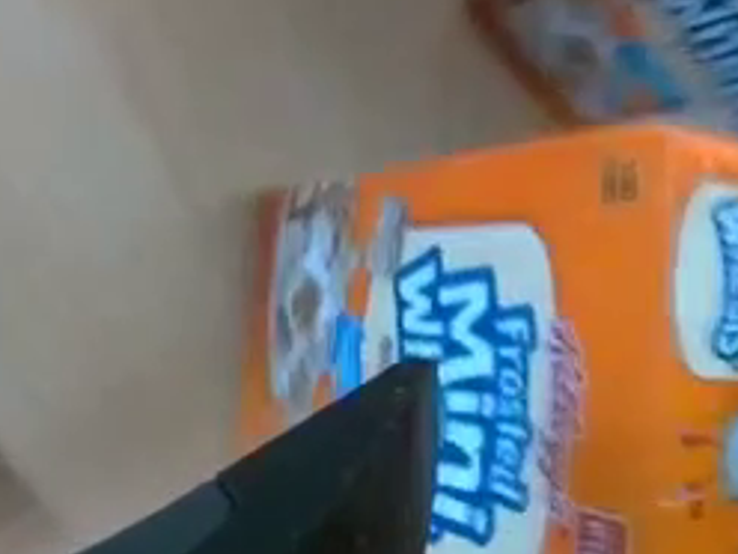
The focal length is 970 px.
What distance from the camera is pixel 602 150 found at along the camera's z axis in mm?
107

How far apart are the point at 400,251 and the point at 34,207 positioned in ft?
0.28

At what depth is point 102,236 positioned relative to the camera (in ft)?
0.67

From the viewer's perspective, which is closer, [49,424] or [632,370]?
[632,370]

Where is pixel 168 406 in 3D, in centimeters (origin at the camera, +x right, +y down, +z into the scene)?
(-3.9, 2.6, 20.7)

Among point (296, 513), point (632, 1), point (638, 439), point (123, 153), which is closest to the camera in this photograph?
point (296, 513)

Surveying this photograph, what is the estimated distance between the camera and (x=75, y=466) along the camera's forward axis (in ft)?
0.66

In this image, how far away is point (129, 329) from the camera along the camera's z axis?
0.20 m

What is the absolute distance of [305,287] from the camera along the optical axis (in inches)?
7.25

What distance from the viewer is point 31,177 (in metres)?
0.20

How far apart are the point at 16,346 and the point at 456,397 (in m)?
0.10

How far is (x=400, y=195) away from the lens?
0.492 feet

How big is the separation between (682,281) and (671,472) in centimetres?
2.0

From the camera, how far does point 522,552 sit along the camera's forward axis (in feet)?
0.37

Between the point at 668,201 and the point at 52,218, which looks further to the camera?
the point at 52,218

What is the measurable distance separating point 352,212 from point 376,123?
63 millimetres

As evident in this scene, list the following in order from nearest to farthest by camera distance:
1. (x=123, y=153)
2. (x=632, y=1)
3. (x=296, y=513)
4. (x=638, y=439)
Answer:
(x=296, y=513)
(x=638, y=439)
(x=632, y=1)
(x=123, y=153)

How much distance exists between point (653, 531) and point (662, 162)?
0.04 metres

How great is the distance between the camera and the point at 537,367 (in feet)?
0.37

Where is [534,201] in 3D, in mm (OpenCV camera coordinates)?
(20, -9, 118)

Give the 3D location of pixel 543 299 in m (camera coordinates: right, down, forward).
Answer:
(0.021, 0.003, 0.114)

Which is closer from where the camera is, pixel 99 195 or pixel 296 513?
pixel 296 513

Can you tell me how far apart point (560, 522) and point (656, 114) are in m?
0.13
